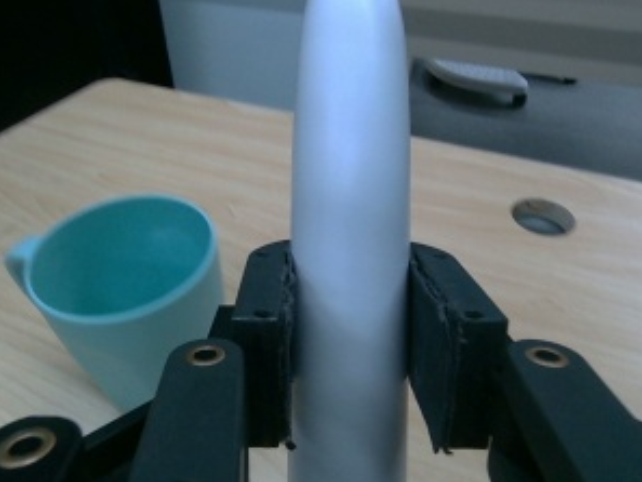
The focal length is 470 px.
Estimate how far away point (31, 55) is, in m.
1.021
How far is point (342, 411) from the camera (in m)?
0.089
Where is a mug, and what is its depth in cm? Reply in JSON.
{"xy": [124, 288], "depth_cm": 26.9}
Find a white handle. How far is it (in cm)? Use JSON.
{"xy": [351, 251], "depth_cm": 8.8}
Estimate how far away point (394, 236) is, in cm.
9.0
